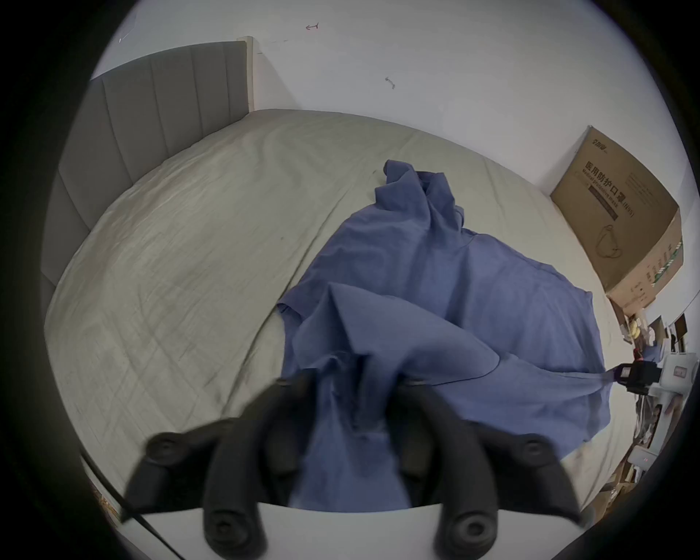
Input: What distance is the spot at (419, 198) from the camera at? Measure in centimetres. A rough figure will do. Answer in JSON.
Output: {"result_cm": 25}
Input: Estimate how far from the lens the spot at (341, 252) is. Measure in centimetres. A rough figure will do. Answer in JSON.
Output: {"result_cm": 22}
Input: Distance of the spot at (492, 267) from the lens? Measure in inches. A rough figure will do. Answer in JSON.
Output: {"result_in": 10}
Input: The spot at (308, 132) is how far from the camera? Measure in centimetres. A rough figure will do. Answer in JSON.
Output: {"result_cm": 46}
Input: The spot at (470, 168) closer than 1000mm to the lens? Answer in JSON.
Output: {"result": true}
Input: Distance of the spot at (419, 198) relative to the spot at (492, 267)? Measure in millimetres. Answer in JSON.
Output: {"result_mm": 140}
